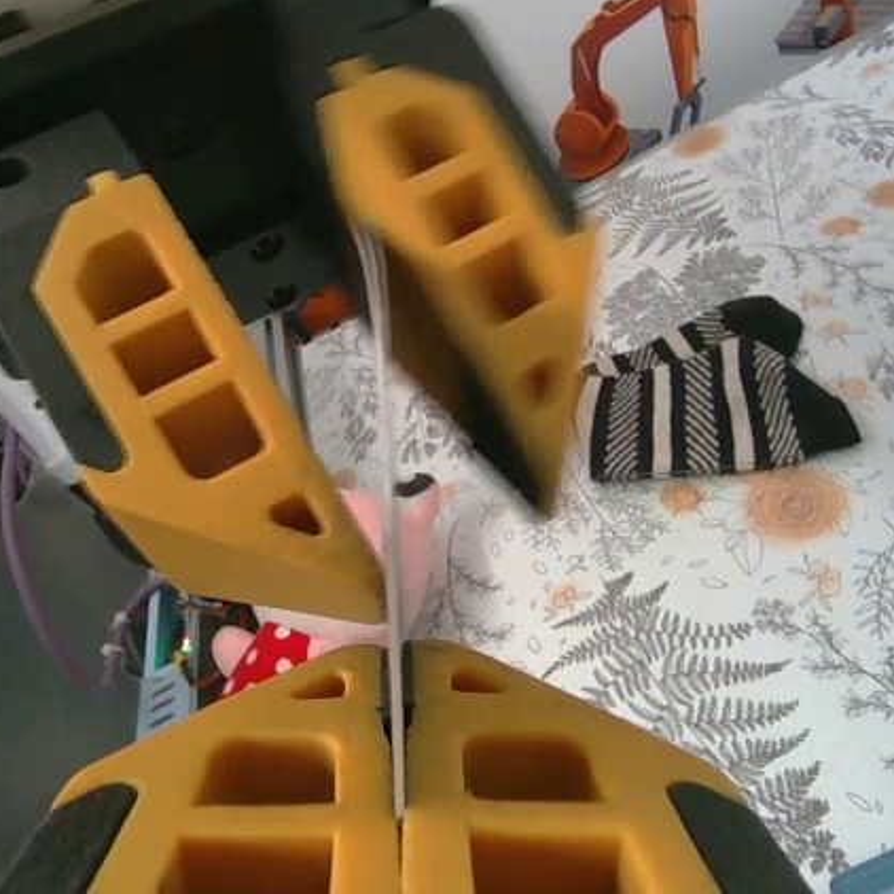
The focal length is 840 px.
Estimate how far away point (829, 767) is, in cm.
32.1
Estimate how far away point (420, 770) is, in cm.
6.6
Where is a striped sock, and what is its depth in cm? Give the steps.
Location: (710, 407)
Endpoints: (585, 437), (822, 389)
Span in pixels = √((822 − 585)² + (437 − 389)²) = 242 px
Real span ≈ 12.4 cm
Depth = focal length × real span / span in pixels = 840 × 12.4 / 242 = 43.0 cm
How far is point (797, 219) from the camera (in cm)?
54.9
